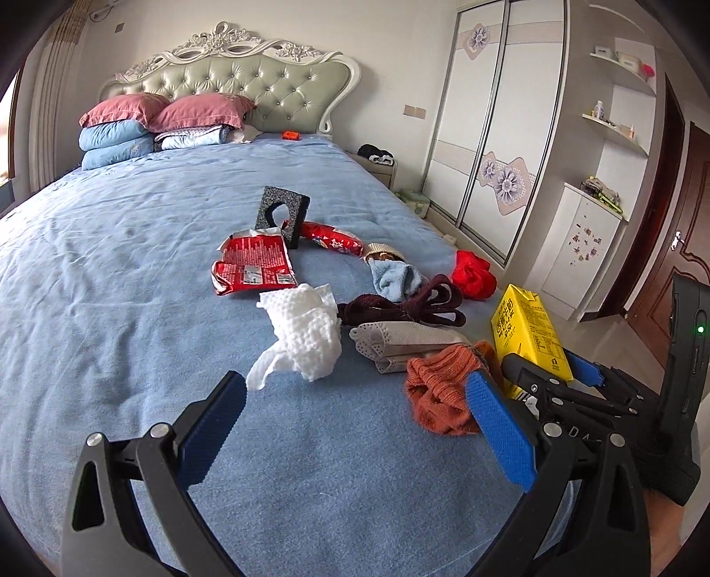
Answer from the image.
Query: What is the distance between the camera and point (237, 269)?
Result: 242 mm.
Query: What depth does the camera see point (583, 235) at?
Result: 1097 mm.
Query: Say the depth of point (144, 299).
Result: 213 mm.
